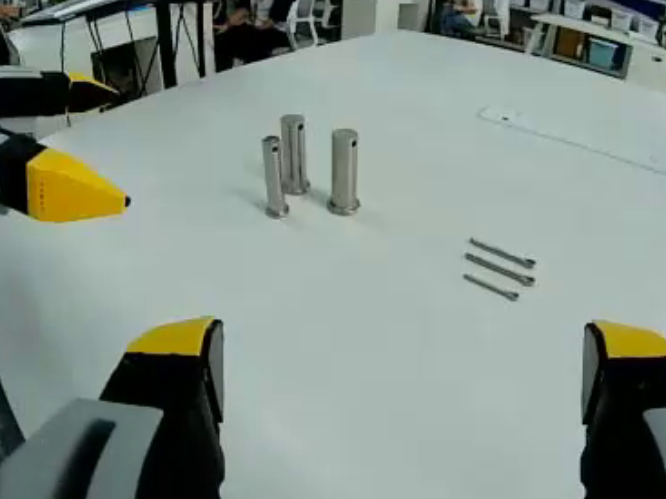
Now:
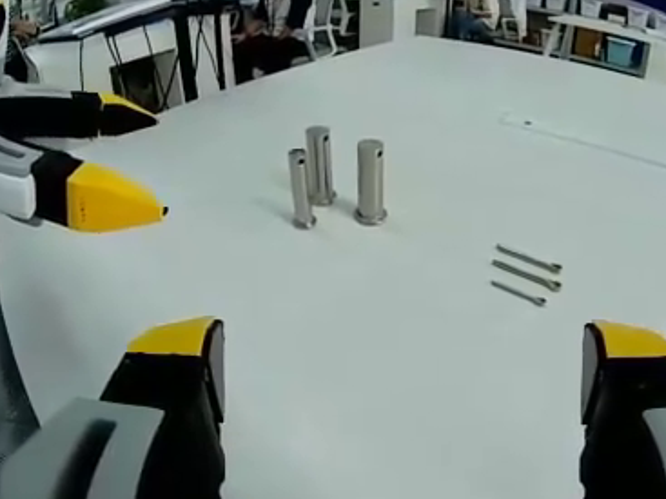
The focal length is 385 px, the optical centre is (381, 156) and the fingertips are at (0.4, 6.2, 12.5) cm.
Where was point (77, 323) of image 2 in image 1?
[51, 315]
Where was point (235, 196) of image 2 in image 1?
[207, 185]
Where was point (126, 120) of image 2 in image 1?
[92, 99]
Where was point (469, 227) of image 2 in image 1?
[445, 221]
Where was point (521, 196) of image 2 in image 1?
[497, 192]
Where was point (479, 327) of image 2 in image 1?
[453, 321]
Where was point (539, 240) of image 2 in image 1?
[515, 237]
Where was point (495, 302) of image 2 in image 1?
[470, 297]
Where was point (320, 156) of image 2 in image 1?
[294, 145]
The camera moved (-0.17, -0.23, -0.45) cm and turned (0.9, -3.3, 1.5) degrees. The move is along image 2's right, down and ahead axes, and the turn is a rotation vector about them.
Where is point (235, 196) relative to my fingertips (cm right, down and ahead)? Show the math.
Same point in image 1: (207, 185)
Lens distortion: too large to triangulate
Estimated depth ≈ 32.7 cm
Right of the camera ≈ -13.2 cm
Down from the camera ≈ 3.6 cm
From the fingertips = (right, down, depth) − fingertips = (-13.2, 3.6, 32.7) − (0.4, 6.2, 12.5) = (-13.6, -2.6, 20.2) cm
If I closed now, would that point be between the fingertips? no
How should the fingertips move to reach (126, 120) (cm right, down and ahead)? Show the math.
Same point in image 1: (92, 99)
Lens distortion: too large to triangulate
Estimated depth ≈ 20.9 cm
Right of the camera ≈ -16.6 cm
Down from the camera ≈ -2.3 cm
From the fingertips = (right, down, depth) − fingertips = (-16.6, -2.3, 20.9) − (0.4, 6.2, 12.5) = (-17.0, -8.5, 8.4) cm
If I closed now, would that point be between the fingertips? no
